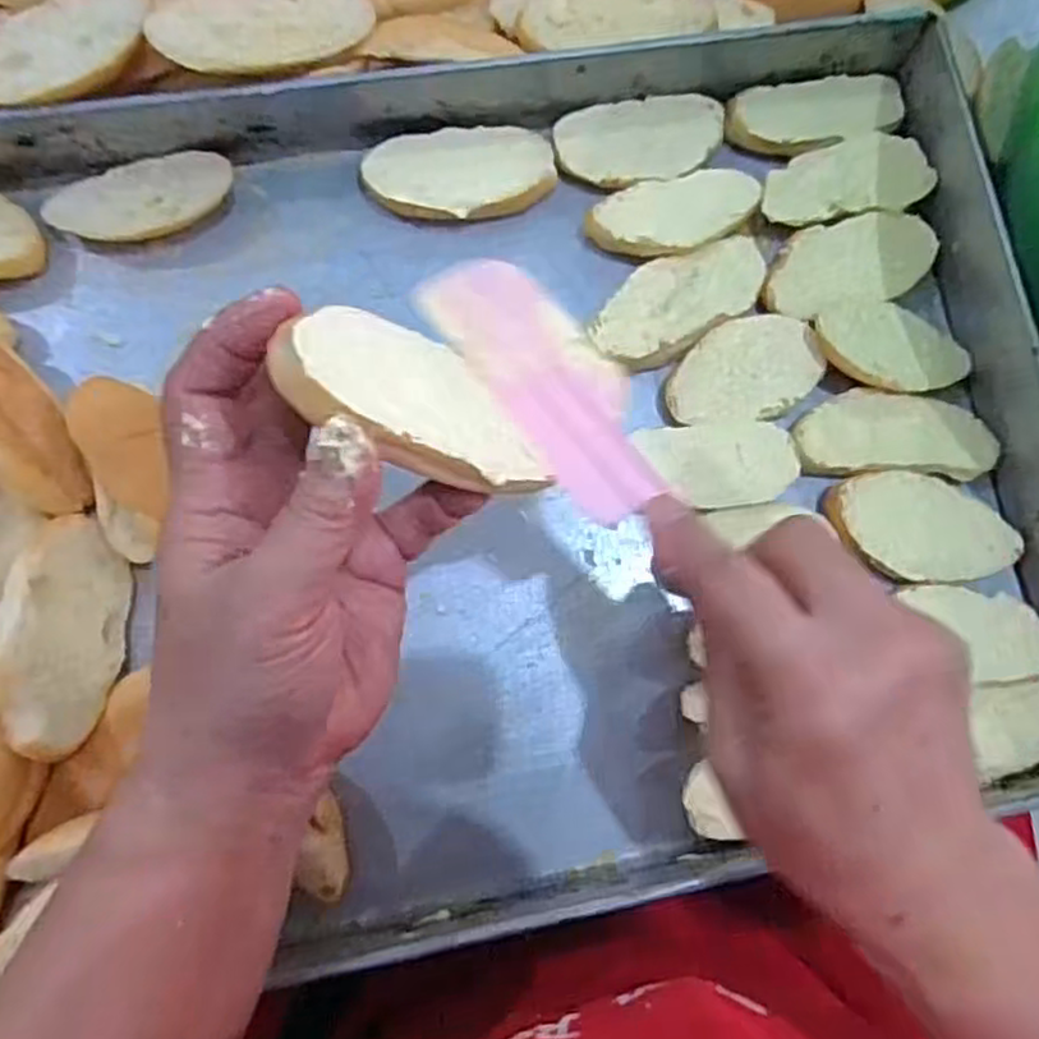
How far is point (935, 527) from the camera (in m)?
0.393
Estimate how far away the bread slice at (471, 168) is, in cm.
41.0
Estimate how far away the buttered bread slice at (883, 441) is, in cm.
40.6
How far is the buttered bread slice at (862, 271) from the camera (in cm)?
41.6
